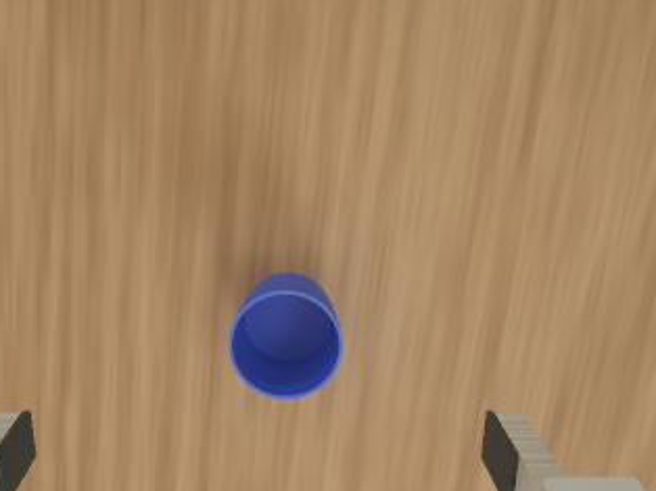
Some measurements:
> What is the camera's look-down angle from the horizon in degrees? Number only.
79
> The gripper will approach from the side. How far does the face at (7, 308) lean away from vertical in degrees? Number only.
90
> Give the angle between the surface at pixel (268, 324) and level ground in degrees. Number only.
0
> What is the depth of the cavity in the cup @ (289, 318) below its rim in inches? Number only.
1.5
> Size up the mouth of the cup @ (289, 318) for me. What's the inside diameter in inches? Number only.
1.7
